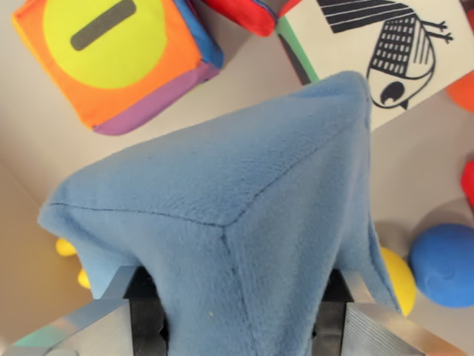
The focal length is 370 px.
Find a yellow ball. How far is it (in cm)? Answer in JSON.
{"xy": [401, 274], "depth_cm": 27.2}
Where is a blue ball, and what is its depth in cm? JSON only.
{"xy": [441, 255], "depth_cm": 26.6}
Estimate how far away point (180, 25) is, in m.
0.19
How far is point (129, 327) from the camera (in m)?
0.09
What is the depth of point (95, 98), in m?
0.20
